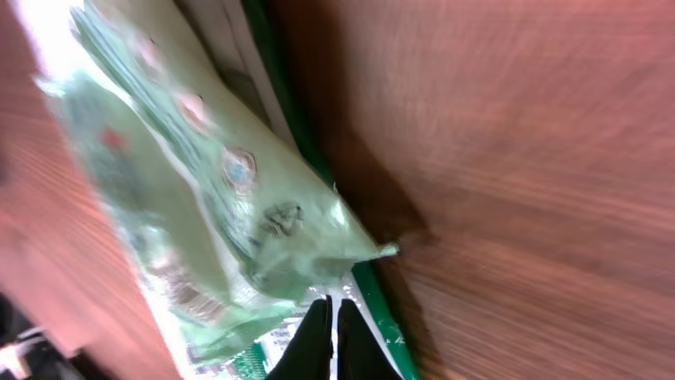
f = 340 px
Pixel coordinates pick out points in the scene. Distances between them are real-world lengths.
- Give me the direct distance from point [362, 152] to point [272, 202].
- 2.9 cm or so.
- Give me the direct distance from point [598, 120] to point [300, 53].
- 7.3 cm or so.
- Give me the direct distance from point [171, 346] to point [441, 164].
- 22.3 cm or so.
